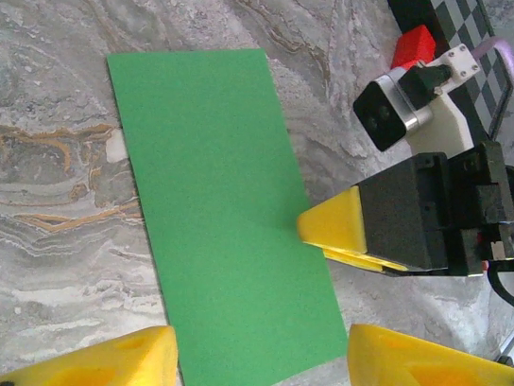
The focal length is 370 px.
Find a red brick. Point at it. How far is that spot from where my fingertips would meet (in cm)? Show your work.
Where the fingertips would meet: at (261, 346), depth: about 9.3 cm
Red brick: at (414, 48), depth: about 38.7 cm
Forward = object depth - fingertip depth = 38.7 - 9.3 = 29.4 cm
Right of the fingertips: about 16.5 cm
Down from the fingertips: about -20.1 cm
Distance = sqrt(forward^2 + right^2 + down^2) = sqrt(29.4^2 + 16.5^2 + (-20.1)^2) = 39.3 cm
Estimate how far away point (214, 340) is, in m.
0.211
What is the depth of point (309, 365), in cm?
24.9
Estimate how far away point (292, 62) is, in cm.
29.2
